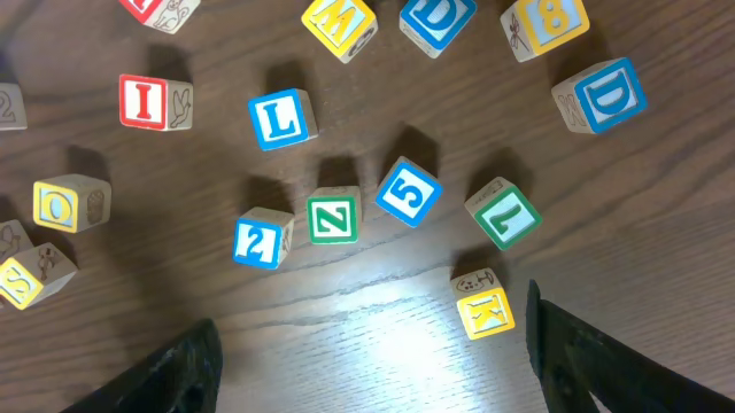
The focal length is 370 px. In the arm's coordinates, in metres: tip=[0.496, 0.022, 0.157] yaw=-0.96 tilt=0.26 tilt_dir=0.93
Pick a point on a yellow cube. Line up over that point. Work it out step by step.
Yellow cube: at (484, 305)
Going straight down, the gripper lands at: (384, 211)
Error right in the image ≈ 0.065 m
Error up in the image ≈ -0.053 m
Image right, in the arm's axes = (cos(yaw), sin(yaw)) = (cos(-0.96), sin(-0.96)) = (0.574, -0.819)
Image up, in the arm's axes = (-sin(yaw), cos(yaw)) = (0.819, 0.574)
Move = error right * image right + error up * image up = 0.065 * (0.574, -0.819) + (-0.053) * (0.819, 0.574) = (-0.006, -0.084) m
Goal = tip + move = (0.496, 0.022) + (-0.006, -0.084) = (0.490, -0.062) m
Distance to move = sqrt((-0.006)^2 + (-0.084)^2) = 0.084 m
Lined up to begin with (within 0.02 m)? 0.084 >= 0.02, so no
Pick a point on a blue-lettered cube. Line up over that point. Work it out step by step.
Blue-lettered cube: at (281, 113)
Going straight down, the gripper lands at: (384, 211)
Error right in the image ≈ -0.058 m
Error up in the image ≈ 0.064 m
Image right, in the arm's axes = (cos(yaw), sin(yaw)) = (cos(-0.96), sin(-0.96)) = (0.574, -0.819)
Image up, in the arm's axes = (-sin(yaw), cos(yaw)) = (0.819, 0.574)
Move = error right * image right + error up * image up = -0.058 * (0.574, -0.819) + 0.064 * (0.819, 0.574) = (0.019, 0.084) m
Goal = tip + move = (0.496, 0.022) + (0.019, 0.084) = (0.515, 0.106) m
Distance to move = sqrt(0.019^2 + 0.084^2) = 0.086 m
Lined up to begin with (within 0.02 m)? 0.086 >= 0.02, so no
